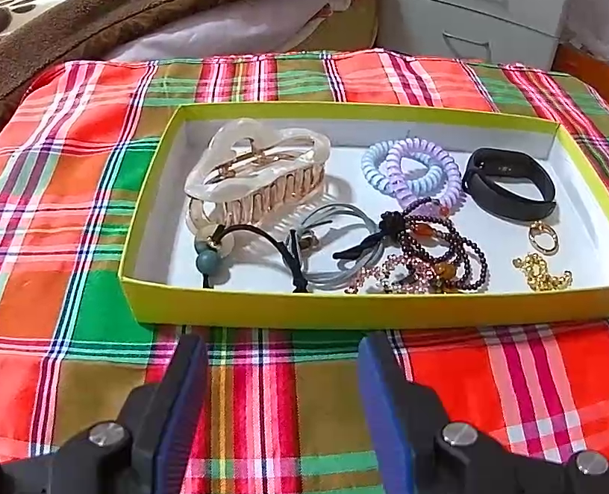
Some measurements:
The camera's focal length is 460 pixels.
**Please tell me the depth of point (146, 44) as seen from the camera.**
48.9 cm.

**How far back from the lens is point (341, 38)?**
83.7 cm.

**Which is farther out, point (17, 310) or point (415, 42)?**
Point (415, 42).

